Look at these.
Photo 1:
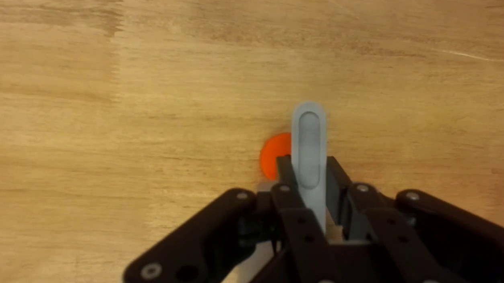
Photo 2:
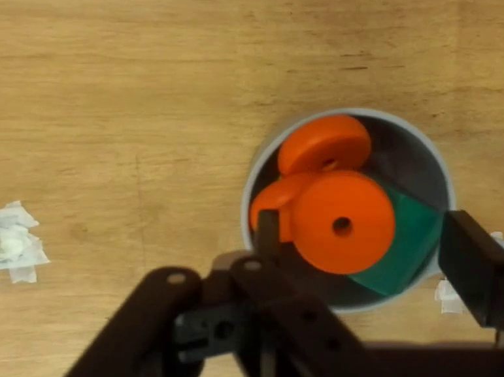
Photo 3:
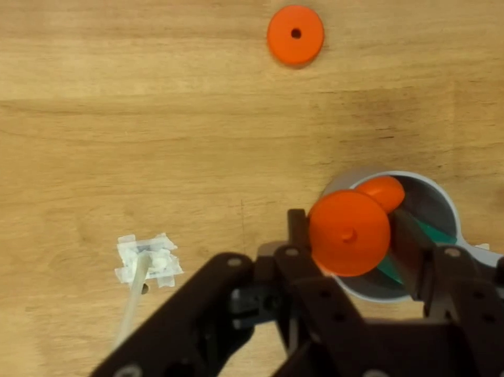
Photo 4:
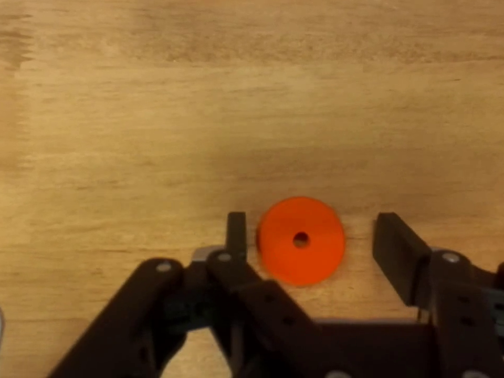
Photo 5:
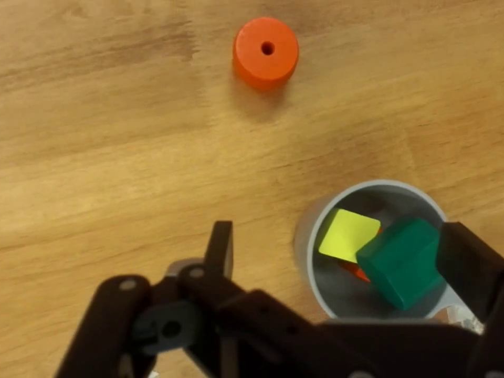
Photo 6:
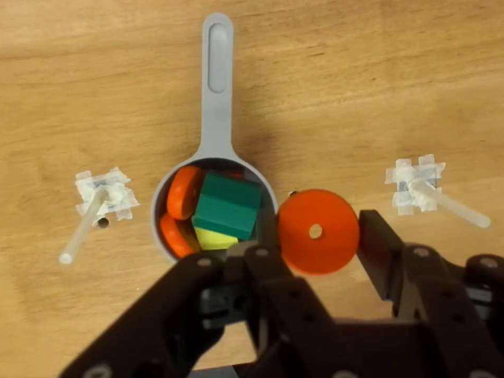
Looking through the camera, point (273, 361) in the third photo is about 322 mm away.
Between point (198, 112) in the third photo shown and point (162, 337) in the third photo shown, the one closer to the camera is point (162, 337) in the third photo shown.
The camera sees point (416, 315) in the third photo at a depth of 311 mm.
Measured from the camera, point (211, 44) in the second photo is 225 mm away.
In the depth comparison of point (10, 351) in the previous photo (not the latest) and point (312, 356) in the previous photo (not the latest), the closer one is point (312, 356) in the previous photo (not the latest).
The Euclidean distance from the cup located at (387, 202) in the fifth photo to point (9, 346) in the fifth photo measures 248 mm.
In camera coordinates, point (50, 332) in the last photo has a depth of 339 mm.
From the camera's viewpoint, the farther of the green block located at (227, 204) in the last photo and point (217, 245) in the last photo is point (217, 245) in the last photo.
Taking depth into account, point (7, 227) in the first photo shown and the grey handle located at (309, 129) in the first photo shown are 218 mm apart.
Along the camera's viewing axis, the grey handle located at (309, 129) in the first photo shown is 169 mm out.
